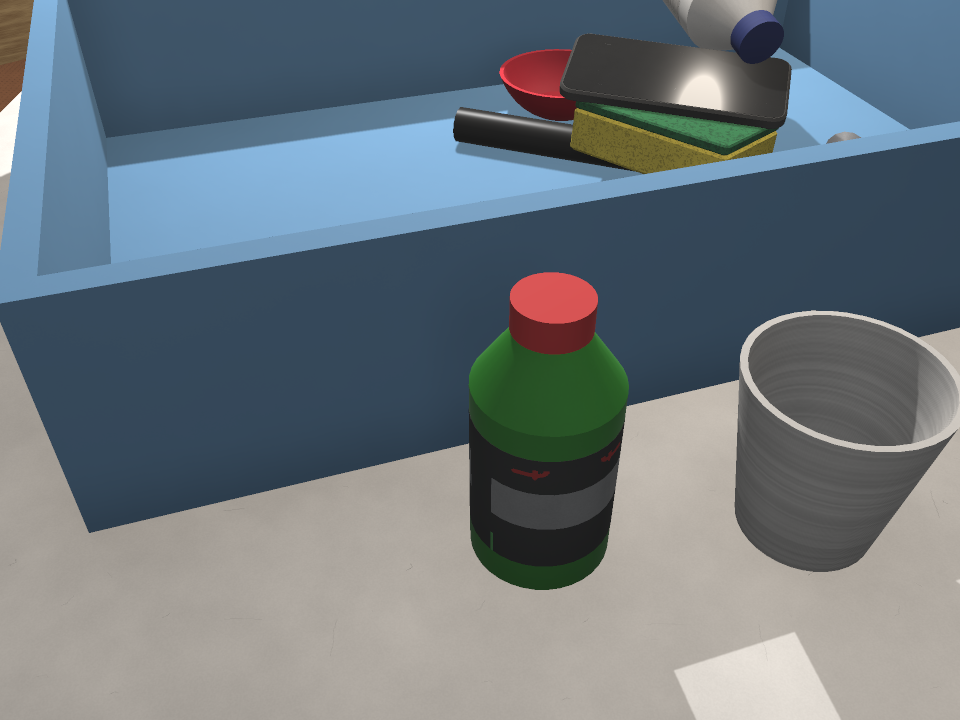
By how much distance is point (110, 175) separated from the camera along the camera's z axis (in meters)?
0.63

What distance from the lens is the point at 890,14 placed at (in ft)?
2.22

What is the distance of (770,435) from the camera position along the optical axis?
33.2 cm

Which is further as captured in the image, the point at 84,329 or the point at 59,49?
the point at 59,49

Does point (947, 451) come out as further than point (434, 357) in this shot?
Yes

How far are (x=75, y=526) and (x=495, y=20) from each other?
0.50 meters

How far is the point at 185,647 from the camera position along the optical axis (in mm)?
344

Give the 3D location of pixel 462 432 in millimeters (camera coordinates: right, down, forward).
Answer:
(-8, 34, 422)

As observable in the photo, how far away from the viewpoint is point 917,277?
0.46 metres

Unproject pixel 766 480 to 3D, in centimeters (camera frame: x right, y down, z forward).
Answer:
(11.0, 4.6, 34.9)

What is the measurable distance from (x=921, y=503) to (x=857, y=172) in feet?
0.49

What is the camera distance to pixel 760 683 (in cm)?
33.2

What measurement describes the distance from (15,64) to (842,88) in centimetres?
250.6

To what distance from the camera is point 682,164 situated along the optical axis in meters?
0.55

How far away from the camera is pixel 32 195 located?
0.37 meters

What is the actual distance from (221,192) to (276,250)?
29.7 cm

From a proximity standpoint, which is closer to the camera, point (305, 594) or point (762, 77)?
point (305, 594)
